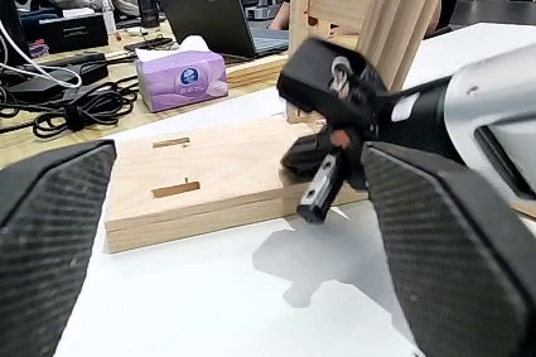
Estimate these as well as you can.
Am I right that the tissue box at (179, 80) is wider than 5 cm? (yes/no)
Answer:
yes
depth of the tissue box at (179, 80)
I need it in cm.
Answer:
55.6 cm
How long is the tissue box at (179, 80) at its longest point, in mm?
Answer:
129 mm
